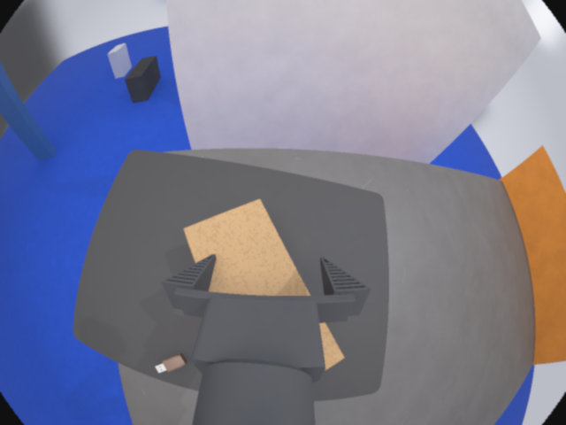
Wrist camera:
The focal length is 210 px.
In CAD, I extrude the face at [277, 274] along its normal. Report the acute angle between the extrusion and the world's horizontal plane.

90 degrees

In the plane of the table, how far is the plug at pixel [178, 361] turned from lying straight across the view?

32 degrees

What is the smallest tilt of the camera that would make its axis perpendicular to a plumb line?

64 degrees

